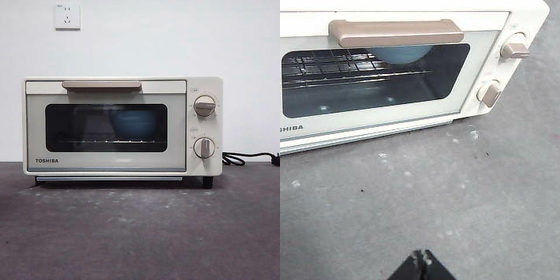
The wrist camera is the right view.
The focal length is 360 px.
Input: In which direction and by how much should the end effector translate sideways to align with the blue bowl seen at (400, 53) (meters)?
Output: 0.024m left.
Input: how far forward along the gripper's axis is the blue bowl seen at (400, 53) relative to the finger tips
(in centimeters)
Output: 32.7cm.
